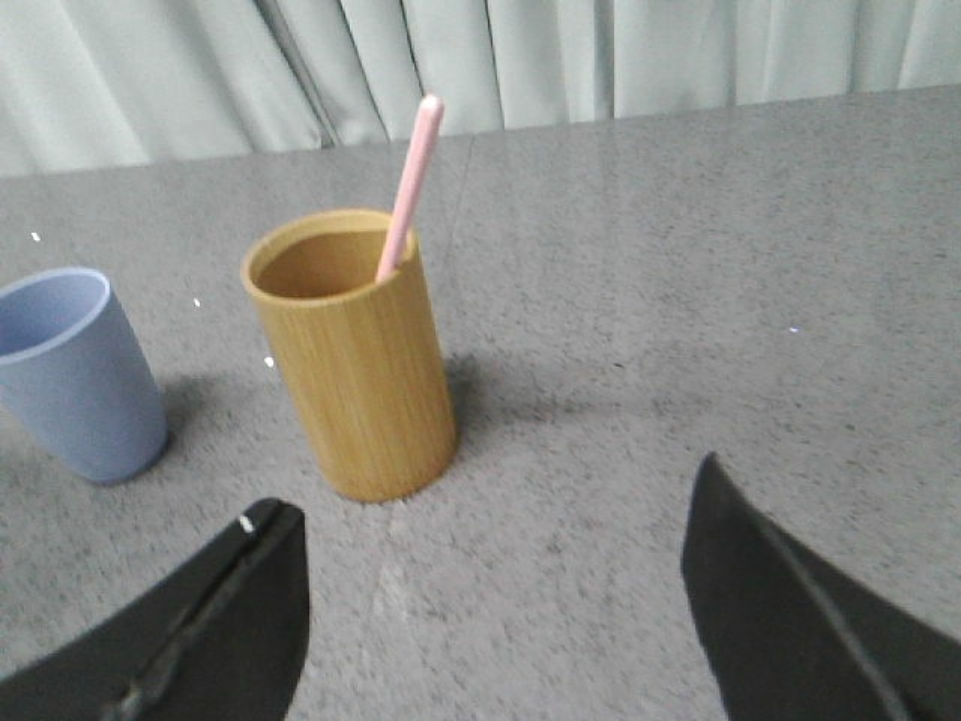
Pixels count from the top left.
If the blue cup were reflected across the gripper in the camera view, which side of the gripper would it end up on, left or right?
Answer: Right.
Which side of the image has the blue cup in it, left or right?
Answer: Left.
